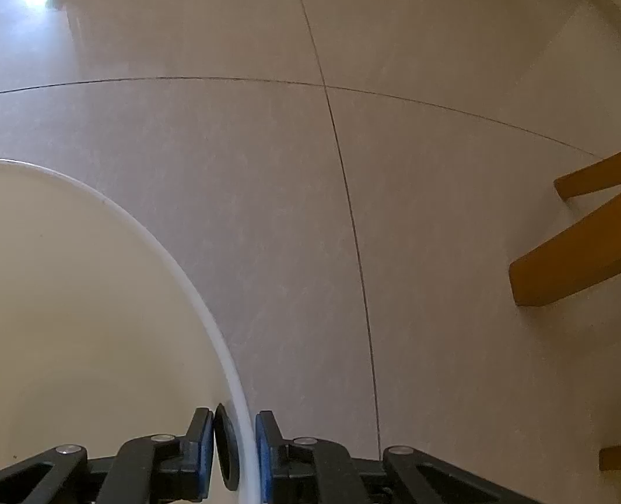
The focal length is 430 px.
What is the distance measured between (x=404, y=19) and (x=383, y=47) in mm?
107

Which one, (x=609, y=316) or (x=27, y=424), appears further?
(x=609, y=316)

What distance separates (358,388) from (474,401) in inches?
5.62

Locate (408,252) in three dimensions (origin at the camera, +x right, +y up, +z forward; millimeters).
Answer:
(106, 2, 477)

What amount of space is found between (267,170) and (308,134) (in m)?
0.07

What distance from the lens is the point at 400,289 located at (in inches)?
17.93

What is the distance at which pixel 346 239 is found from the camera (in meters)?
0.45

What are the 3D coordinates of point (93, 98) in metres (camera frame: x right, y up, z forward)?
(-0.217, 0.168, 0.403)

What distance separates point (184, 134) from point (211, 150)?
33mm

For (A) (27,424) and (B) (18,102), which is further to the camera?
(B) (18,102)

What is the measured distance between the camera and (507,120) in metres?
0.64

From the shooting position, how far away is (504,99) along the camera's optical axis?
0.66 meters

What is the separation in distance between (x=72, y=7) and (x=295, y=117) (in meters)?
0.32

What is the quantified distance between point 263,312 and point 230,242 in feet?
0.24

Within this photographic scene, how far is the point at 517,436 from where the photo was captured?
442 millimetres

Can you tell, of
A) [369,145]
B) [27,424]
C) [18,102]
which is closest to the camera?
[27,424]

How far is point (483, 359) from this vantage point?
46.1cm

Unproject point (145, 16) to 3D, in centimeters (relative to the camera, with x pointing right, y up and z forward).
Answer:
(-18.6, 29.8, 46.3)

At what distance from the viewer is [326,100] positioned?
0.51m

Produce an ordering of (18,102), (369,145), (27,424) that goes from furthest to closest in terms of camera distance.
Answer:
(369,145) → (18,102) → (27,424)

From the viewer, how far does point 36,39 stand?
1.335 ft

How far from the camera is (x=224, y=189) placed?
43.0 centimetres

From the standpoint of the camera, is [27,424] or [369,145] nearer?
[27,424]
